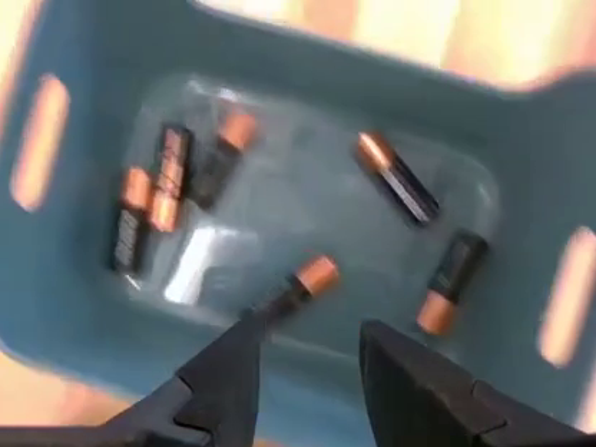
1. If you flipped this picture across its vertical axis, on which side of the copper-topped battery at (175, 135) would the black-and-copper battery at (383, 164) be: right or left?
left
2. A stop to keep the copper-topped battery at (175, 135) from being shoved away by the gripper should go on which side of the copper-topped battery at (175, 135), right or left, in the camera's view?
left
